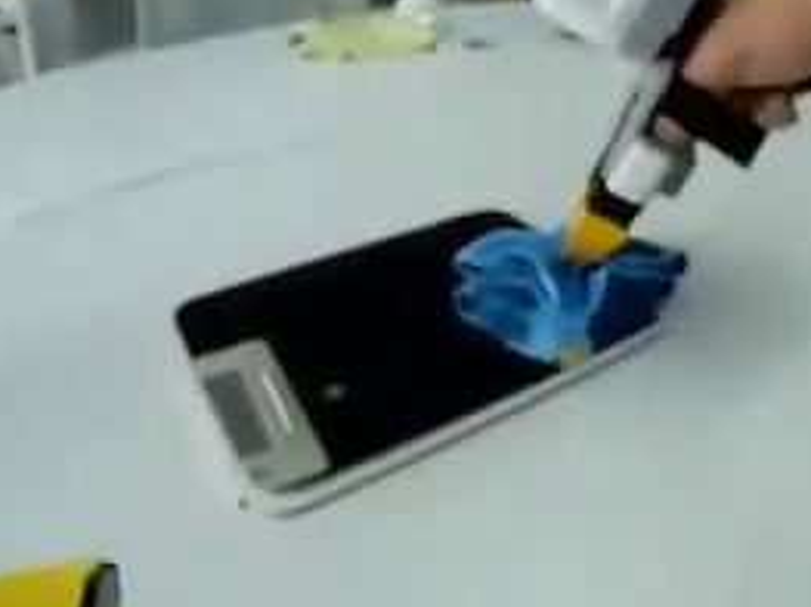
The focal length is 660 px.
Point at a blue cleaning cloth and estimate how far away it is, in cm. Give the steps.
Location: (555, 311)
Endpoints: (456, 281), (658, 313)
Span in pixels = √((658 - 456)² + (313 - 281)²) = 205 px
True span ≈ 11.2 cm
Distance from the camera = focal length · true span / span in pixels = 660 · 11.2 / 205 = 36.1 cm
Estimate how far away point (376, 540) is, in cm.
23.4
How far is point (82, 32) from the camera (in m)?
1.536
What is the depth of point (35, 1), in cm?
143.4
